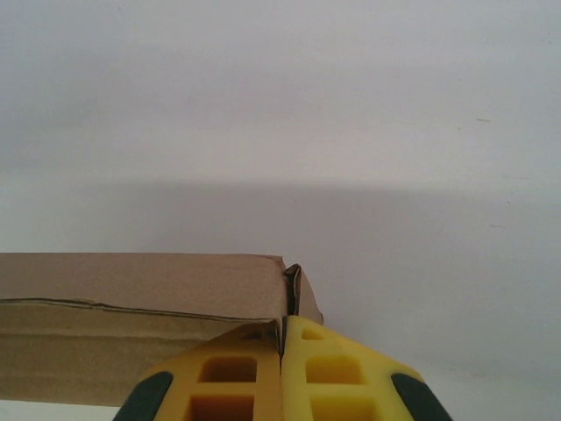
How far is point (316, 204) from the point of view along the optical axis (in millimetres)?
223

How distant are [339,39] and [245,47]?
8.1cm

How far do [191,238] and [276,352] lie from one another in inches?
6.77

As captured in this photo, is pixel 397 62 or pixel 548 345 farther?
pixel 397 62

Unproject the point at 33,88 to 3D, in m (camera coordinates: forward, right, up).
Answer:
(0.340, -0.249, 0.122)

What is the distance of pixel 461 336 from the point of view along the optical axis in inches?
6.91

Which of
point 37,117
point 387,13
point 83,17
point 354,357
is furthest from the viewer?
point 83,17

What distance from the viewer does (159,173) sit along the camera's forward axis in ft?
0.858

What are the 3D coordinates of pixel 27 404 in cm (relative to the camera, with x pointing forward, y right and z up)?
(21.0, -15.7, -12.0)

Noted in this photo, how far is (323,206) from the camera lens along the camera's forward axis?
8.70 inches

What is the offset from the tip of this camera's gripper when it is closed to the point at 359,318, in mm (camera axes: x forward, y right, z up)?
(96, 42, -25)

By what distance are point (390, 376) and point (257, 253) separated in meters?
0.159

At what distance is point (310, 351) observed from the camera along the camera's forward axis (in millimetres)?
73

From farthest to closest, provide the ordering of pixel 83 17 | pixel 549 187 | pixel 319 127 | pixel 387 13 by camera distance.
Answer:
pixel 83 17
pixel 387 13
pixel 319 127
pixel 549 187

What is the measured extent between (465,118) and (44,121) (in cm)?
35.6

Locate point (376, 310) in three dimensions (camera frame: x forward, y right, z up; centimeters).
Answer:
(19.0, 5.2, -5.6)

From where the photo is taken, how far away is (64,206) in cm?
26.9

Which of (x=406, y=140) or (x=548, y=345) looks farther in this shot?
(x=406, y=140)

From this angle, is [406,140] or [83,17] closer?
[406,140]

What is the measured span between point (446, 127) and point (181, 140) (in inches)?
7.62

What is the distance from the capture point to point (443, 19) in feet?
0.854

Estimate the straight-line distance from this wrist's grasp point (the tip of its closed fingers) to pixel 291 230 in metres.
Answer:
0.128

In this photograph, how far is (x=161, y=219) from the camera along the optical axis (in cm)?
24.4

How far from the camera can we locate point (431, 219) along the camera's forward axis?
0.665 feet

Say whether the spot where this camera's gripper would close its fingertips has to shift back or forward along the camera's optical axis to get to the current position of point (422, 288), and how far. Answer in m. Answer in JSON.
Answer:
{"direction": "forward", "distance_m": 0.095}

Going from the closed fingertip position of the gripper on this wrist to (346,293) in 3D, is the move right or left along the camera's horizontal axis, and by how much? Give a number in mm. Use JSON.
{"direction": "right", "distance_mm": 36}

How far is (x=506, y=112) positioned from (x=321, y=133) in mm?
120
